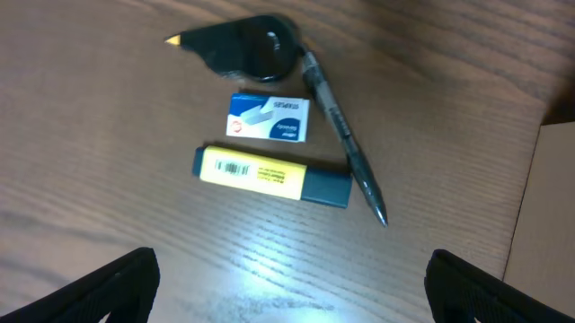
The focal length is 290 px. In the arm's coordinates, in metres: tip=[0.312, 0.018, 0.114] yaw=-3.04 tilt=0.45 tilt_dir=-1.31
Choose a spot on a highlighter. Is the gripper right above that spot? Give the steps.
Highlighter: pixel (272, 176)
Where the gripper would land: (301, 205)
Offset right in the picture ≈ -0.020 m
Offset up in the picture ≈ 0.022 m
Picture right, in the arm's axes = (cos(yaw), sin(yaw)) = (cos(-3.04), sin(-3.04)) = (-0.995, -0.101)
Picture up, in the arm's axes = (-sin(yaw), cos(yaw)) = (0.101, -0.995)
Move = offset right · picture right + offset up · picture up = -0.020 · (-0.995, -0.101) + 0.022 · (0.101, -0.995) = (0.022, -0.020) m
Goal = tip + move = (0.312, 0.018) + (0.022, -0.020) = (0.334, -0.002) m
Distance to move = √(0.022² + (-0.020)²) = 0.030 m
Lined up (within 0.02 m)? 0.030 ≥ 0.02, so no
